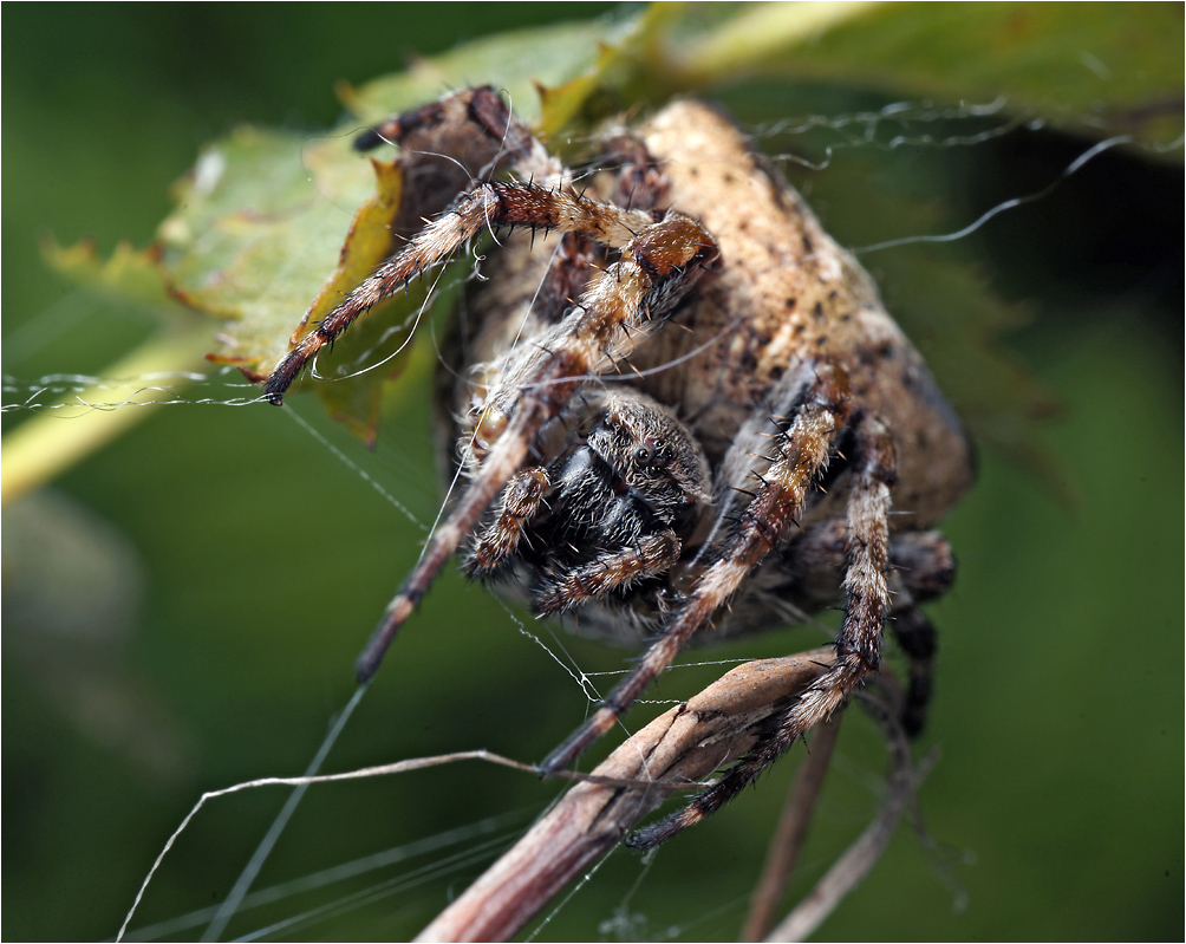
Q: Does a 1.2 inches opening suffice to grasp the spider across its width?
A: yes
